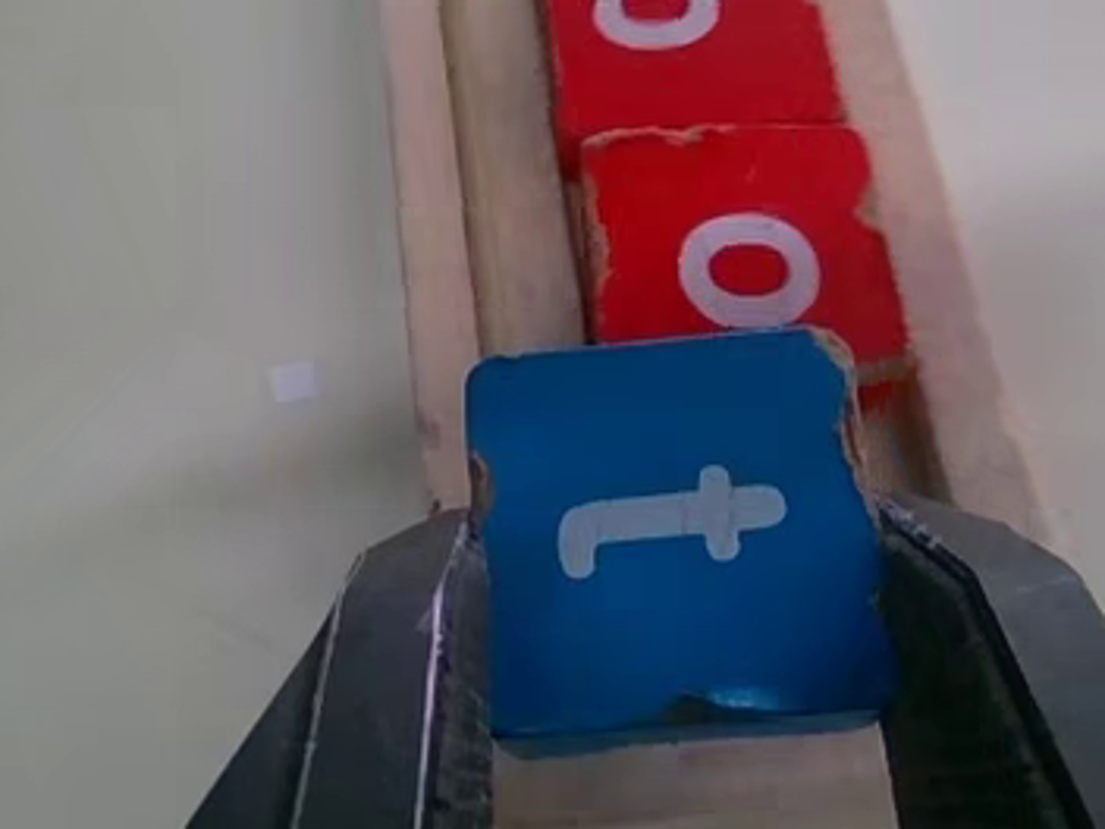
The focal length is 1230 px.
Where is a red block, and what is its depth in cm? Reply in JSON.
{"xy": [685, 26], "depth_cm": 14.4}
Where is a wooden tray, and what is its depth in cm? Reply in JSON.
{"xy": [485, 215], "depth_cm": 14.1}
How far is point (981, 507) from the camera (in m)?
0.127
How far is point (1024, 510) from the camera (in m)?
0.128
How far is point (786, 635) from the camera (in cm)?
9.2
